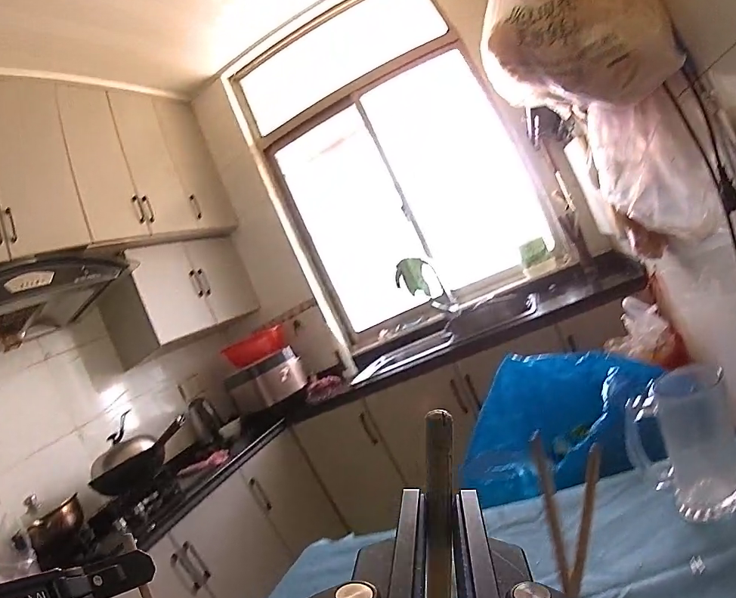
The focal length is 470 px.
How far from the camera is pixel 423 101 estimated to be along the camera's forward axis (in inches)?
81.49

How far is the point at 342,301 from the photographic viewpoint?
7.817ft

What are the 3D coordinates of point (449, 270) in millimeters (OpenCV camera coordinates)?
(379, -138, 2151)

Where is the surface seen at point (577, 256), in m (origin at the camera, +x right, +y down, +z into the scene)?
(0.860, -0.200, 1.794)

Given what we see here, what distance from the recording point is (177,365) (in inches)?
83.46

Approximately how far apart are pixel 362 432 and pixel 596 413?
1064mm

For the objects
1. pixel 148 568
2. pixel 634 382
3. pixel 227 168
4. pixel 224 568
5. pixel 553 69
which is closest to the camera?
pixel 148 568

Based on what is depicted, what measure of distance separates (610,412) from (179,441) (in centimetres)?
184.8

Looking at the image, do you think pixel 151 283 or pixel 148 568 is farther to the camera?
pixel 151 283

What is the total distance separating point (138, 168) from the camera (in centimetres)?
186.1

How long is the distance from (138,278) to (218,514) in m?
0.995

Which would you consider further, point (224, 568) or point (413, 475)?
point (413, 475)

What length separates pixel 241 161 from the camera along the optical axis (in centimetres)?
233.6

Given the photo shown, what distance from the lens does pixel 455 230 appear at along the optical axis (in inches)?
83.32

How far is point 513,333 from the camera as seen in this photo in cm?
144.7

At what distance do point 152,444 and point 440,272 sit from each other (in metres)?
1.451

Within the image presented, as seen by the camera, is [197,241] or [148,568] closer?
[148,568]

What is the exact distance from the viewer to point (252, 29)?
82.82 inches

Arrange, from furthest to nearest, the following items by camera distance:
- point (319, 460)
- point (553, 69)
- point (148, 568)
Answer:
point (319, 460) → point (553, 69) → point (148, 568)

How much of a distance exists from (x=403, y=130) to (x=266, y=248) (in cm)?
89.2

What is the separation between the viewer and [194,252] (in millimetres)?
2114

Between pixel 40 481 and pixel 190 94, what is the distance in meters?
2.101

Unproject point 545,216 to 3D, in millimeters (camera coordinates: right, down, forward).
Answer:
(763, -383, 1917)
